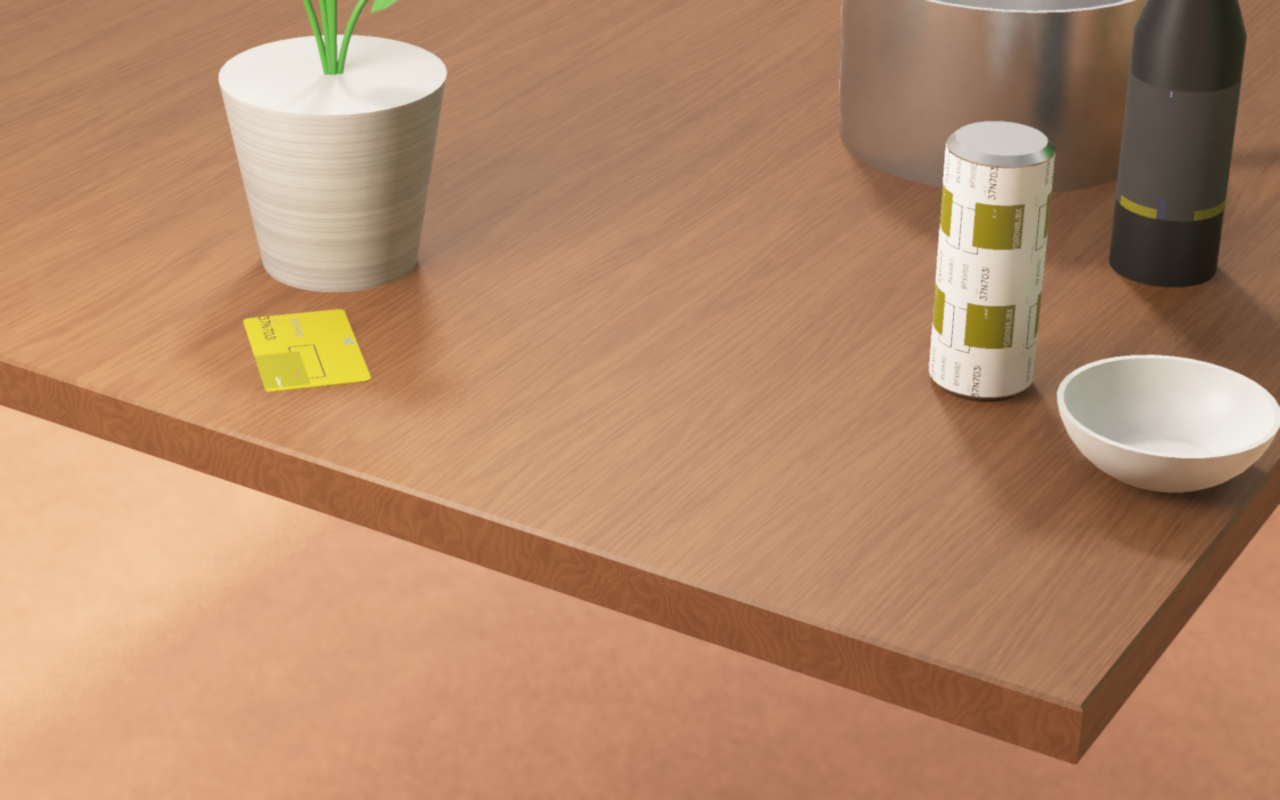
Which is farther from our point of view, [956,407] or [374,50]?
[374,50]

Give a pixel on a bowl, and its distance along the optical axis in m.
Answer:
(1167,420), 1.294 m

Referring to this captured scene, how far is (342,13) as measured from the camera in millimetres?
1833

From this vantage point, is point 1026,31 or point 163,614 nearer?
point 1026,31

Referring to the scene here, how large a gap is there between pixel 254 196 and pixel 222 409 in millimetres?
160

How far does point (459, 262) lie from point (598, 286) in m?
0.083

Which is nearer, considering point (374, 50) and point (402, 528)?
point (402, 528)

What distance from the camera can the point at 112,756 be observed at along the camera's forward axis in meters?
2.091

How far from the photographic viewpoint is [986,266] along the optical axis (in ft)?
4.227

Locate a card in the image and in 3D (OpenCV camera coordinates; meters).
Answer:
[306, 350], at (-0.173, -0.026, 1.364)

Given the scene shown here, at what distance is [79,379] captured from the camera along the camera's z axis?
1.333m

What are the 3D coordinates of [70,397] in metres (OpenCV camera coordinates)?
(-0.290, -0.001, 1.337)

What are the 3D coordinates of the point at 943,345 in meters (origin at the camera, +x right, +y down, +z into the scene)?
(0.153, -0.027, 1.321)

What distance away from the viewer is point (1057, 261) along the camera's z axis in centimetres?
148.1

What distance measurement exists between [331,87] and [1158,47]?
441 millimetres

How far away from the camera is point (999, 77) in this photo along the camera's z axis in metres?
1.529

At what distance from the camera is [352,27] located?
1405mm

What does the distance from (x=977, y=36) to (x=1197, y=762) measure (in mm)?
813

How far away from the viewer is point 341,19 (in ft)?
5.976
